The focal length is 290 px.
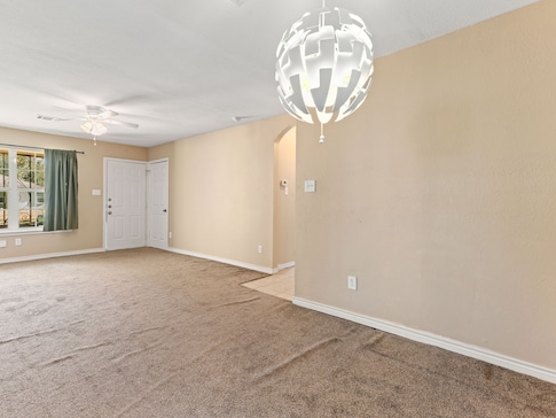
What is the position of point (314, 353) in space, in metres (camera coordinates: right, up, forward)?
(0.27, -1.12, 2.36)

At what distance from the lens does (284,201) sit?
4973mm

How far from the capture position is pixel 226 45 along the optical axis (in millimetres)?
2415

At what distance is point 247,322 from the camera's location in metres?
2.88

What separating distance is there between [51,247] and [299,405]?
235 inches

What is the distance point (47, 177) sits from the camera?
534 centimetres

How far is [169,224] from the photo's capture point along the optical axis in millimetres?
6526

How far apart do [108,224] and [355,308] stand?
570 cm

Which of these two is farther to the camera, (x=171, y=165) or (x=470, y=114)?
(x=171, y=165)

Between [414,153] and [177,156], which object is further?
[177,156]

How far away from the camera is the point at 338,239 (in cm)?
307

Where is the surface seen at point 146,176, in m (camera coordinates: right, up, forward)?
(-3.32, 0.82, 7.03)

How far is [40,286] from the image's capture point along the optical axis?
3.71 m

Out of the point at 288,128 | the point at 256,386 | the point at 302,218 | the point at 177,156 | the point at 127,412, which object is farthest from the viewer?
the point at 177,156

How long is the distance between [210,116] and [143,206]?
11.9ft

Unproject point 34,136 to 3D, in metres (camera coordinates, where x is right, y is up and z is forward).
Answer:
(-4.66, 1.39, 5.18)

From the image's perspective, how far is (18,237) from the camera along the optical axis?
16.6ft

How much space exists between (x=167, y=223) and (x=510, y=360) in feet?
19.8

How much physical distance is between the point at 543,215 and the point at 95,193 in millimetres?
7015

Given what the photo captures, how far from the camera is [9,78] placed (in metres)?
2.87

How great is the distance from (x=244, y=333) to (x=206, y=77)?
259 centimetres

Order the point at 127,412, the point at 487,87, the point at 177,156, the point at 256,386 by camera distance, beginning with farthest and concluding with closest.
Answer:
the point at 177,156 > the point at 487,87 > the point at 256,386 > the point at 127,412

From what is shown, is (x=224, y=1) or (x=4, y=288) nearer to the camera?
(x=224, y=1)
